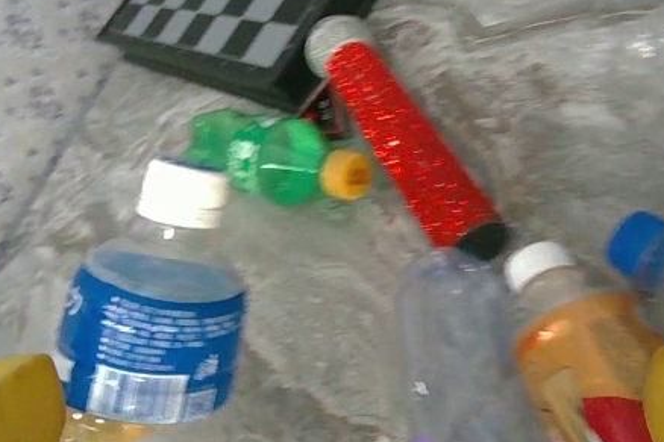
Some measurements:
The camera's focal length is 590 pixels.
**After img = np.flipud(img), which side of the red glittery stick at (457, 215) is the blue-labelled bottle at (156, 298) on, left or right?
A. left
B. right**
A.

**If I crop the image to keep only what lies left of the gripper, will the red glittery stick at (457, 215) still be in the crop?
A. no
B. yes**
A.

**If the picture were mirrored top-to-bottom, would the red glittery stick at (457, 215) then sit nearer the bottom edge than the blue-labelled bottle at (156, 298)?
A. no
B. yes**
B.

